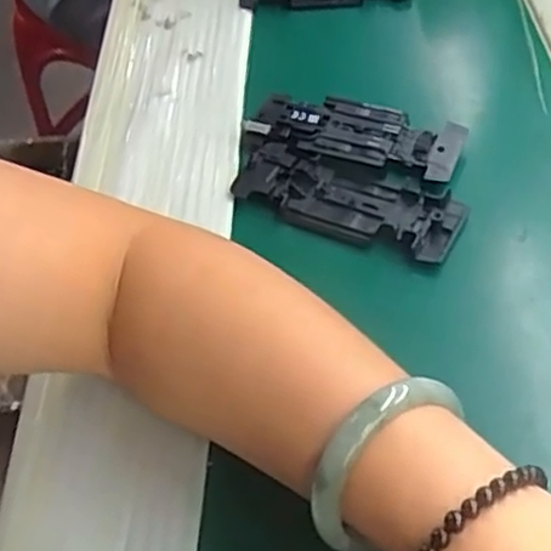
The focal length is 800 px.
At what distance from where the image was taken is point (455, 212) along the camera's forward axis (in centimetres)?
41.5

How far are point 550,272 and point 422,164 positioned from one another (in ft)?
0.518

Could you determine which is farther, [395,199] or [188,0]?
[188,0]

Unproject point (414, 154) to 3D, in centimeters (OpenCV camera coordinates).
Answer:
(7.8, -6.8, 43.9)

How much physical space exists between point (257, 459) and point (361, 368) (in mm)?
58

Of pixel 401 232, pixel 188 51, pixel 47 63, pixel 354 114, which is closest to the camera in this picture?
pixel 401 232

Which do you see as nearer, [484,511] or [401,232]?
[484,511]

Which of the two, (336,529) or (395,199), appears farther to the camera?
(395,199)

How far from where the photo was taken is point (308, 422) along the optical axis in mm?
278

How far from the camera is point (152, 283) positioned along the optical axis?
31.8 centimetres

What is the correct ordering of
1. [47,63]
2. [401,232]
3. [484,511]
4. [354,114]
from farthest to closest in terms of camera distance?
[47,63]
[354,114]
[401,232]
[484,511]

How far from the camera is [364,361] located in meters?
0.289

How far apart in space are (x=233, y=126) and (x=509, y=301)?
0.770 feet

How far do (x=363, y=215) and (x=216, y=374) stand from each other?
153 mm

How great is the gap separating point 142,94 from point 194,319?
0.253 m

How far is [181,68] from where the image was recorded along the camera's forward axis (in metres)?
0.534

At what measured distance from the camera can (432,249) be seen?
0.400 m

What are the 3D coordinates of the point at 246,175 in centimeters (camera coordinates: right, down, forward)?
(-1.6, -5.6, 44.8)

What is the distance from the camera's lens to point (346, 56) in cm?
57.0

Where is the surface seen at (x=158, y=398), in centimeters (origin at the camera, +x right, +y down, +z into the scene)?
(-4.6, 4.8, 32.9)

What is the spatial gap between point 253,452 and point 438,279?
33.6 centimetres

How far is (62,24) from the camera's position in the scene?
3.505ft

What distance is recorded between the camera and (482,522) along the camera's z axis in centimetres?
23.3
